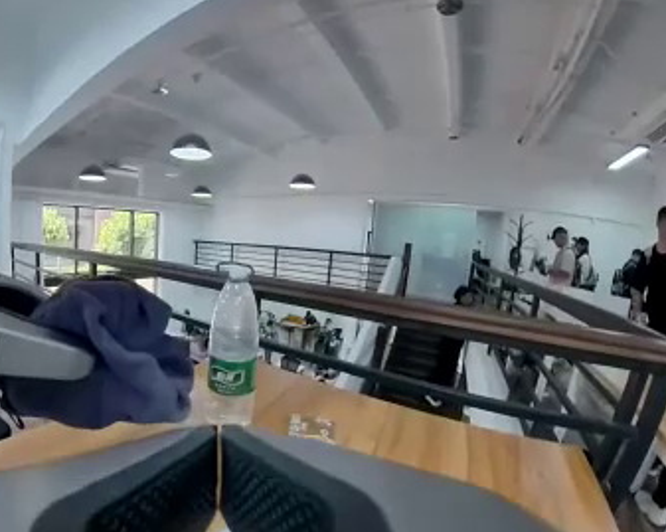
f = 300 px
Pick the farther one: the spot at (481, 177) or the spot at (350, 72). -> The spot at (481, 177)
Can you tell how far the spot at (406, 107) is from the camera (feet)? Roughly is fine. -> 16 ft
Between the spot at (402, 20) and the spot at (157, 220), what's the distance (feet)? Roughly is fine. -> 19 ft
